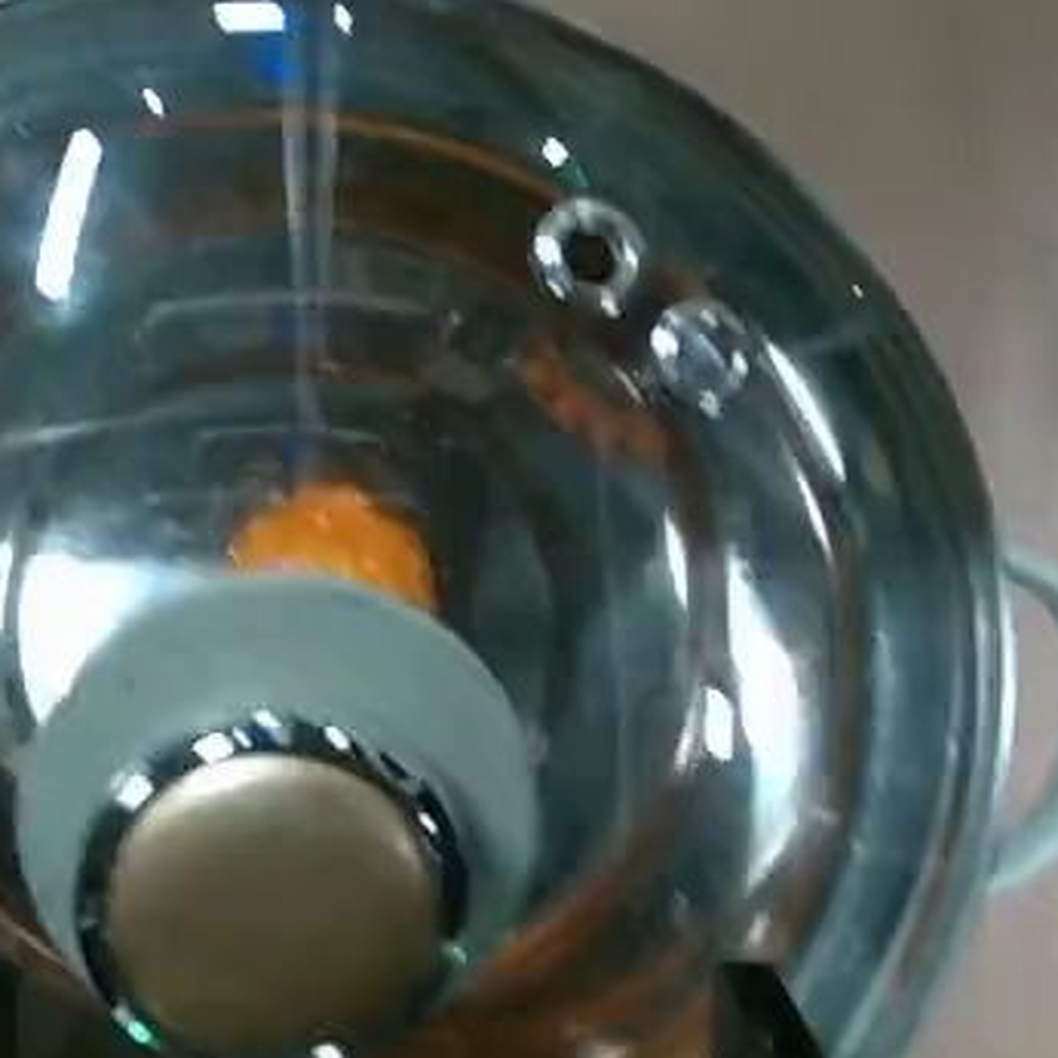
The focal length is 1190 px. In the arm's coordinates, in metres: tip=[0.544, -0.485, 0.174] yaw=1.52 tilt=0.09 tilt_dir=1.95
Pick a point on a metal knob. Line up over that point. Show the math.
Metal knob: at (268, 900)
Spot straight below the gripper: (371, 982)
Error right in the picture ≈ -0.011 m
Error up in the picture ≈ 0.022 m
Picture right, in the arm's axes = (cos(yaw), sin(yaw)) = (cos(1.52), sin(1.52)) = (0.051, 0.999)
Picture up, in the arm's axes = (-sin(yaw), cos(yaw)) = (-0.999, 0.051)
Move = error right * picture right + error up * picture up = -0.011 * (0.051, 0.999) + 0.022 * (-0.999, 0.051) = (-0.023, -0.010) m
Target = tip + move = (0.544, -0.485) + (-0.023, -0.010) = (0.521, -0.495) m
Distance to move = sqrt((-0.023)^2 + (-0.010)^2) = 0.025 m
Lined up to begin with (within 0.02 m)? 0.025 >= 0.02, so no
